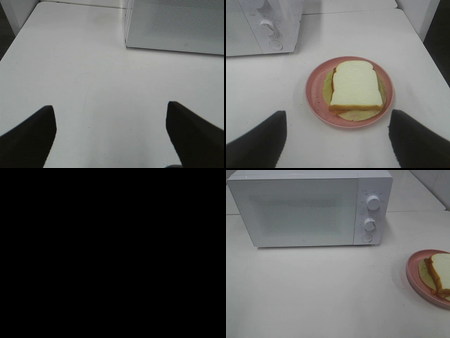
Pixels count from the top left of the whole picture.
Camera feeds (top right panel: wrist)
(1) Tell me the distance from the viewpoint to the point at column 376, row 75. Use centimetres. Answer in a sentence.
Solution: The point at column 376, row 75 sits 41.2 centimetres from the camera.
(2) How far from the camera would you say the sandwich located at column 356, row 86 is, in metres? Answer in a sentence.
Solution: Relative to the camera, the sandwich located at column 356, row 86 sits at a depth of 0.390 metres.
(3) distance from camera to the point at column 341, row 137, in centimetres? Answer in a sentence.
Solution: Along the camera's viewing axis, the point at column 341, row 137 is 36.3 centimetres out.
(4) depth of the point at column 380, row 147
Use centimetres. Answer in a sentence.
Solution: The camera sees the point at column 380, row 147 at a depth of 34.8 centimetres.
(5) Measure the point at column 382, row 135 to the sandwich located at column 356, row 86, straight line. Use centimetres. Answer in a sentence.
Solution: From the point at column 382, row 135 to the sandwich located at column 356, row 86 it is 11.5 centimetres.
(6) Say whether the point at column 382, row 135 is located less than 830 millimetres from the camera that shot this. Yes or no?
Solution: yes
